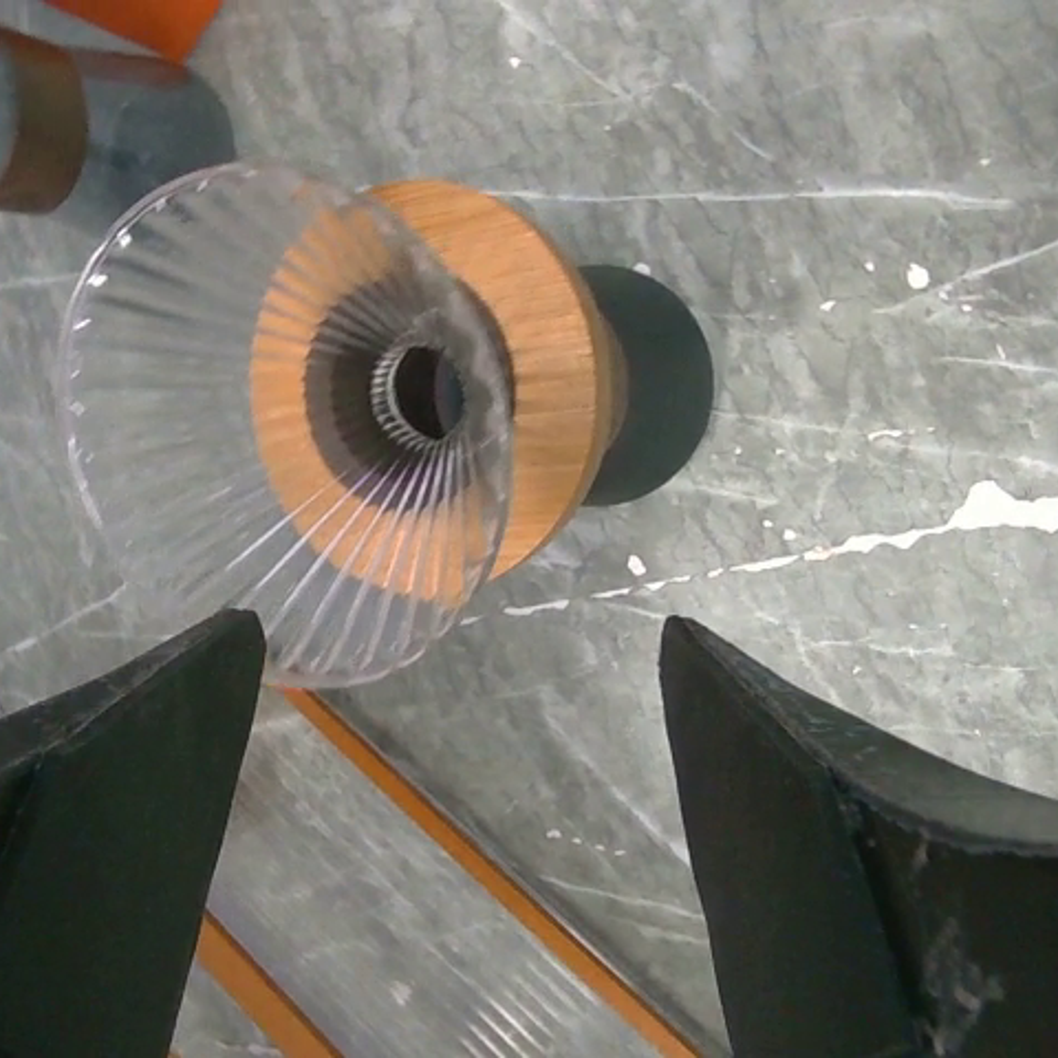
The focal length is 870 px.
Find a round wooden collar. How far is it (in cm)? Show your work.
Pixel: (536, 298)
Opposite edges: (465, 188), (570, 513)
Size in the image = √((570 − 465)² + (513 − 188)²) = 342 px
Actual size ≈ 7.8 cm
Distance from the camera = focal length × actual size ÷ size in the image = 870 × 7.8 ÷ 342 = 19.8 cm
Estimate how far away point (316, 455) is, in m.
0.226
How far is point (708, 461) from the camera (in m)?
0.325
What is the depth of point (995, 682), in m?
0.292
